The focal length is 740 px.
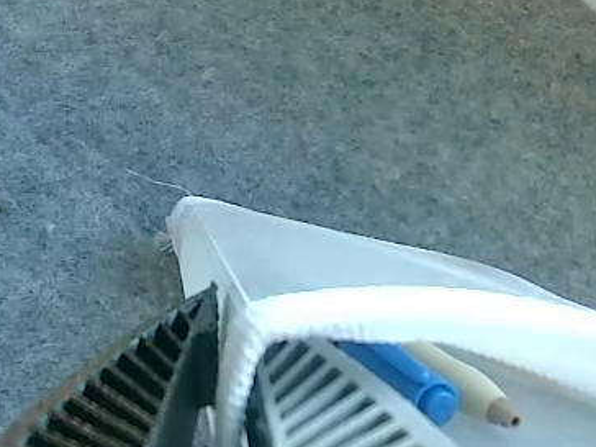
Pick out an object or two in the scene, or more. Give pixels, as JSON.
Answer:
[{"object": "blue pen", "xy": [408, 382]}, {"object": "cream pen", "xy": [465, 392]}]

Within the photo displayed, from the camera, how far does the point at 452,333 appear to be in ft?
0.39

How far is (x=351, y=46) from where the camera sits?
1.375 feet

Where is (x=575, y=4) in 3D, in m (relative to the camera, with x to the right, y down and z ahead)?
(0.172, -0.136, 0.470)

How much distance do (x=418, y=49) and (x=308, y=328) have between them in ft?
1.13

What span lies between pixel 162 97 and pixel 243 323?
263 mm

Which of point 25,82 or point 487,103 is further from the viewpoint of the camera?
point 487,103

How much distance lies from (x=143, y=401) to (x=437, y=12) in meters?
0.39

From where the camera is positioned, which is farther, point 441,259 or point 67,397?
point 441,259

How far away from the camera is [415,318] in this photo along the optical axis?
0.12 metres

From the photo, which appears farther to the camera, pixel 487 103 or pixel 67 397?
pixel 487 103

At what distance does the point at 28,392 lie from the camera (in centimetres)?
27.8

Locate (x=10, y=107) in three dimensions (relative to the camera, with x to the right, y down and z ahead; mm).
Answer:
(-133, -54, 334)

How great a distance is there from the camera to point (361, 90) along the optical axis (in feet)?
1.33

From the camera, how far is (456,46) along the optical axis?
0.44 meters

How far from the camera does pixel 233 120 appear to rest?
36.9 cm

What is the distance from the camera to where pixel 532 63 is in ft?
1.50

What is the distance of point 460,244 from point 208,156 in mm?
132
